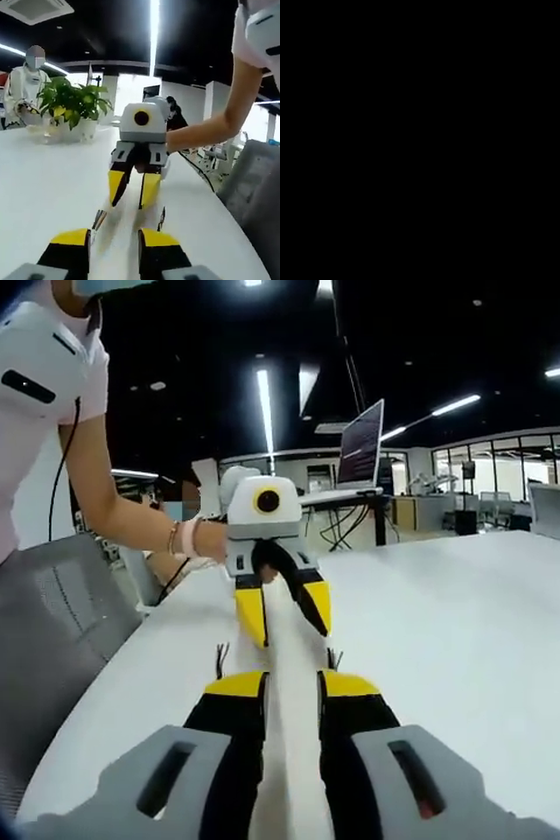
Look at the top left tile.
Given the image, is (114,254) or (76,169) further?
(76,169)

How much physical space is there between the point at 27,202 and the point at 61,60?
5666 mm

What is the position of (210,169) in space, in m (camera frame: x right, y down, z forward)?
(1.688, 0.658, 3.466)

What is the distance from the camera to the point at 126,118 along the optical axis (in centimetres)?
25.1

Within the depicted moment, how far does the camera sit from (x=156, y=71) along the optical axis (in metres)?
5.213

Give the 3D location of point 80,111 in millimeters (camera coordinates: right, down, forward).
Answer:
(-265, -131, 673)

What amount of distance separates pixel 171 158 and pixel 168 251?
0.620m

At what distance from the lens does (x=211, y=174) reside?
130.88 inches

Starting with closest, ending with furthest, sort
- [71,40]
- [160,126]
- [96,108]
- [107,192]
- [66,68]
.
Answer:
[160,126] < [107,192] < [96,108] < [71,40] < [66,68]

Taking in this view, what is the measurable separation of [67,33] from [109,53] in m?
1.485

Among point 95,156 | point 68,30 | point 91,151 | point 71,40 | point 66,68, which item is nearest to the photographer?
point 95,156

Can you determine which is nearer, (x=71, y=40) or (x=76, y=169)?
(x=76, y=169)

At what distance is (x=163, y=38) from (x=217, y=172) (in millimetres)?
3348

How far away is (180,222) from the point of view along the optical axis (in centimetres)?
23.1

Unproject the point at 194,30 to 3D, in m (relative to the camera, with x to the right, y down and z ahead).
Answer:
(1.185, -2.230, 2.530)

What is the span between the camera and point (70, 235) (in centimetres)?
8.2

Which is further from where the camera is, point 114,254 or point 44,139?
point 44,139

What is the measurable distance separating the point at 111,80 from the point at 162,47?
2516 mm

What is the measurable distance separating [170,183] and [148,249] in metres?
0.330

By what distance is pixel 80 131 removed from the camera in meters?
0.695

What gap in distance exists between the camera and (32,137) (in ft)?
2.302

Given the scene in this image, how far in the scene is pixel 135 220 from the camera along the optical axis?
0.724 feet

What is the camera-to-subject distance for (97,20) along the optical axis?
8.151ft
